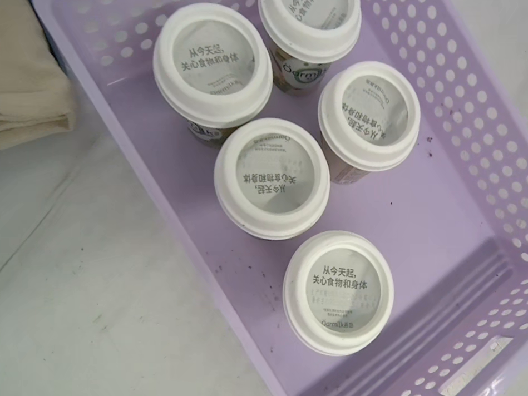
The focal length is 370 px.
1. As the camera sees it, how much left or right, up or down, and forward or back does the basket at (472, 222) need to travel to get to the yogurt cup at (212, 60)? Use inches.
left 8 inches / up 3 inches / back 5 inches
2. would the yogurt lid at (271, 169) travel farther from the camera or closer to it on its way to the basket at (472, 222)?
farther
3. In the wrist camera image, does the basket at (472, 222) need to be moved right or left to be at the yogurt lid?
left
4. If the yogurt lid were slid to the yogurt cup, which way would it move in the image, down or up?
up
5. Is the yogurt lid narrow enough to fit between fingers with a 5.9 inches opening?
yes
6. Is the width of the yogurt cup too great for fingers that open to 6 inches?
no
